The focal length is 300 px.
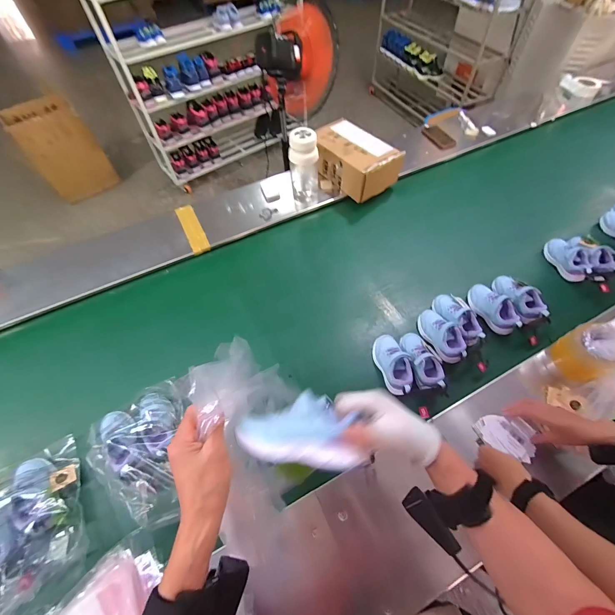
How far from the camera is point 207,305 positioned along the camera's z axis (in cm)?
94.8

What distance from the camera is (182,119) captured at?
5.959 feet

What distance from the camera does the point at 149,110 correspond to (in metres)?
1.689

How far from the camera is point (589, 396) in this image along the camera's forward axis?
26.33 inches

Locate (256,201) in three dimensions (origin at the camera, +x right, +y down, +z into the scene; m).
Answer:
(-0.183, -0.381, 1.081)

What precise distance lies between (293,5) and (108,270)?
6.331ft

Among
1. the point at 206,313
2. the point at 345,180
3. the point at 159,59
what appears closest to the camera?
the point at 206,313

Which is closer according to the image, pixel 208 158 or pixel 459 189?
pixel 459 189

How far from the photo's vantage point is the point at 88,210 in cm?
202.4

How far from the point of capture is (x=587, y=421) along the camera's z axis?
0.576 meters

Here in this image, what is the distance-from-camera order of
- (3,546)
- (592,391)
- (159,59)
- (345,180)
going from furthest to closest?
(159,59), (345,180), (592,391), (3,546)

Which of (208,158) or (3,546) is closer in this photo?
(3,546)

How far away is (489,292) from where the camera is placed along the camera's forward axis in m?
0.844

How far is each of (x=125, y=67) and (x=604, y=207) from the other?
2166 millimetres

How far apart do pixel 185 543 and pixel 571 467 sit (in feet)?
2.422

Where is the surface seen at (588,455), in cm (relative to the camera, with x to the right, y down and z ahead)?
(56.1, 29.5, 60.1)

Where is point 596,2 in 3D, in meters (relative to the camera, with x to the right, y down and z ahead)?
(1.327, -1.401, 1.381)

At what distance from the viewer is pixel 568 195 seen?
1041mm

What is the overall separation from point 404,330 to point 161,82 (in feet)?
6.026

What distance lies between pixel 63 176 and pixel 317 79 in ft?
5.740

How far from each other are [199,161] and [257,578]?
2206 mm

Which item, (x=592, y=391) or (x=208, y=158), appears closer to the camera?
(x=592, y=391)

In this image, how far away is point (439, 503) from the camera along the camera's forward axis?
1.183ft
